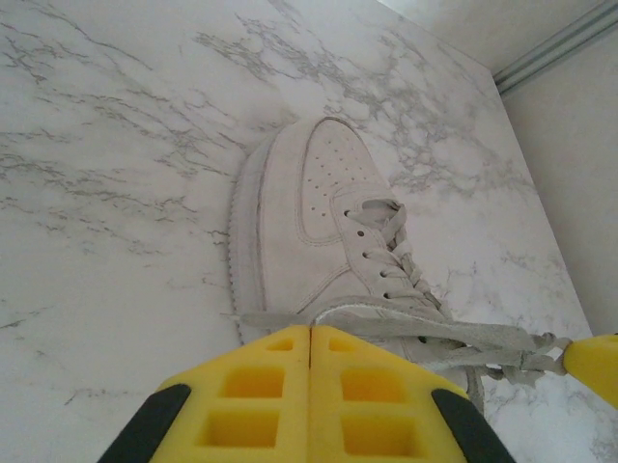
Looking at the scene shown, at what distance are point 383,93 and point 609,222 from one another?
435 mm

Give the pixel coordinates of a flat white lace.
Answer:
(483,336)

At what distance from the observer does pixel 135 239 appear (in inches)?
7.69

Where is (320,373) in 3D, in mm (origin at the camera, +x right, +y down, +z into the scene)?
(2, 26, 69)

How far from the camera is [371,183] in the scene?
225mm

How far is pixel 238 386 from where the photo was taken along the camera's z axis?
7.3 centimetres

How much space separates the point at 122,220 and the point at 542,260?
531 millimetres

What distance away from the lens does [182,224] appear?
214 mm

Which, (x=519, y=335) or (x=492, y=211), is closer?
(x=519, y=335)

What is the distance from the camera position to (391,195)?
223mm

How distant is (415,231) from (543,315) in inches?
9.45

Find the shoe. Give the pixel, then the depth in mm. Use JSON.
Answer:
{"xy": [309, 213], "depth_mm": 208}

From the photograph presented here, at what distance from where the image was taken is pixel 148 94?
0.751 feet

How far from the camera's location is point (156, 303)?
19.1 centimetres

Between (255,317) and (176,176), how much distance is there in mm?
96

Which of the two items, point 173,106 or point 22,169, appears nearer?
point 22,169

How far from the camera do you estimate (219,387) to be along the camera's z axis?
0.066 metres

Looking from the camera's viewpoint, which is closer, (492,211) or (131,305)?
(131,305)

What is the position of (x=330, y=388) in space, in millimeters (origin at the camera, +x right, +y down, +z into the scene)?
(4, 27, 65)
